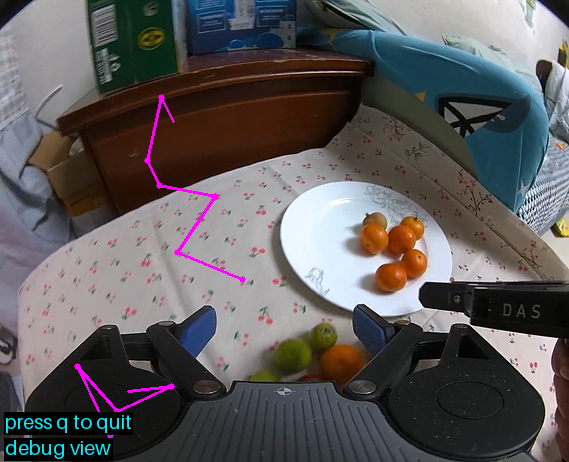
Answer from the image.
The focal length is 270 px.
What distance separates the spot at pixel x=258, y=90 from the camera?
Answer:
It's 336 mm away.
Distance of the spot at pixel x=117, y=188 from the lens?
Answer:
About 345 mm.
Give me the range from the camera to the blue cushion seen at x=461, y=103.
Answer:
Close to 247 mm.
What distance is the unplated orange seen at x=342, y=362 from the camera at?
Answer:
Close to 182 mm.
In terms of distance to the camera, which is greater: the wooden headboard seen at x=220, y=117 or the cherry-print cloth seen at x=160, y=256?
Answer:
The wooden headboard is the farther one.
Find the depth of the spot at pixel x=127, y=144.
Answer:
I'd say 307 mm.
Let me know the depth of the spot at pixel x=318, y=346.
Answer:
Around 198 mm.
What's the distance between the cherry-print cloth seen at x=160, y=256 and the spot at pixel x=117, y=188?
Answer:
Just about 167 mm.
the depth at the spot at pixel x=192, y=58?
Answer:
Its depth is about 410 mm.
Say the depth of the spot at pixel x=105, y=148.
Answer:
It's about 294 mm away.
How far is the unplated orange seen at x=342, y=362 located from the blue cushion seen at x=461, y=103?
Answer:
About 330 mm, straight-line.
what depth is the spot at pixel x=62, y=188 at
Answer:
387 mm, roughly.
